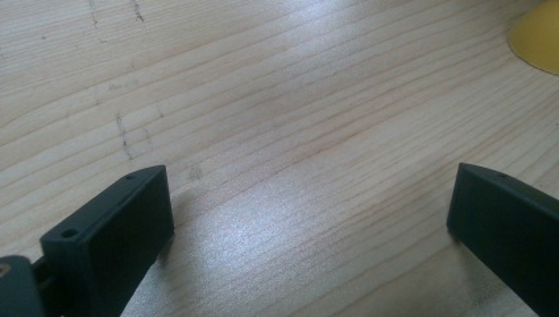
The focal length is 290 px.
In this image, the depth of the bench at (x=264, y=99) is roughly 4.8 inches.
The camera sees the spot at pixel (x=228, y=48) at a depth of 5.3 inches.
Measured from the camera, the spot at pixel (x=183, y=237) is 3.9 inches away.
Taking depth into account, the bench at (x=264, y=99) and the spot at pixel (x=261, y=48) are 1.2 inches apart.
